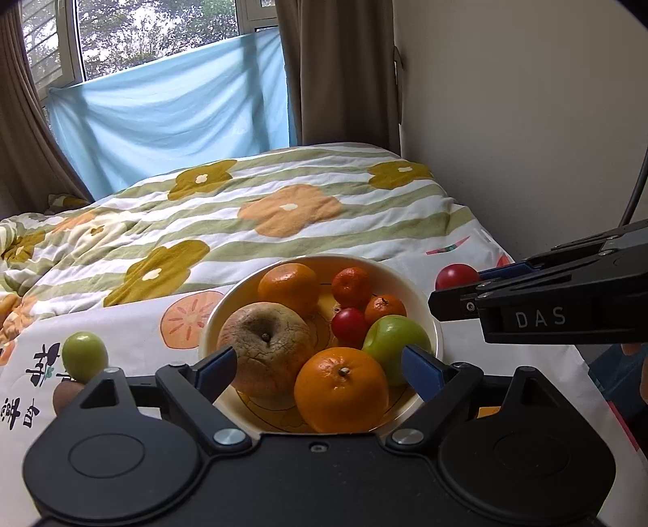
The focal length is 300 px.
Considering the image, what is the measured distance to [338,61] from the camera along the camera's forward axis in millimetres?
1086

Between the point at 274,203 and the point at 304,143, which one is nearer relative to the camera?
the point at 274,203

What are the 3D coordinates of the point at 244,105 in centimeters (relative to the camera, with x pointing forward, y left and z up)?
(130.0, 37.2, 88.0)

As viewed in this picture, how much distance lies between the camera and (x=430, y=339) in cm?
23.4

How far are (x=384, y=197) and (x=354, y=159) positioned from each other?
33.0cm

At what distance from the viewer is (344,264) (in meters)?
0.308

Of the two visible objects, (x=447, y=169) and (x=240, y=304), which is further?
(x=447, y=169)

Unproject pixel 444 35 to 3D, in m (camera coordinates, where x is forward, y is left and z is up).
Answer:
(0.733, -0.444, 0.873)

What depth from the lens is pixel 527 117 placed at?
580mm

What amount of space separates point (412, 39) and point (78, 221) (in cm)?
156.0

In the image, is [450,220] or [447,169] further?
[447,169]

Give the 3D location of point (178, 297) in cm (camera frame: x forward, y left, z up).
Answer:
(33.8, 16.9, -1.9)

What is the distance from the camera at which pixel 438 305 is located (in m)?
0.163

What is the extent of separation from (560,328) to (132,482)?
12.1 centimetres

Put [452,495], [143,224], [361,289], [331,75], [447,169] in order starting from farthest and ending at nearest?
[331,75] > [447,169] > [143,224] > [361,289] > [452,495]

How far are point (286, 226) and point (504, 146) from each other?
2.264 ft

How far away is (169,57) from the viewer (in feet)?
3.368

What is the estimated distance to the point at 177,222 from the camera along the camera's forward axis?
845mm

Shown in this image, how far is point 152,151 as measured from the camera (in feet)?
4.260

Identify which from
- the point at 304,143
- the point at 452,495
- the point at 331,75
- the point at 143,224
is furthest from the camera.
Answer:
the point at 304,143

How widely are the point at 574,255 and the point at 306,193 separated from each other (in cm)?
83.4

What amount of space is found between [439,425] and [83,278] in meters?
0.983

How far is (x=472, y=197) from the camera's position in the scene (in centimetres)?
95.2
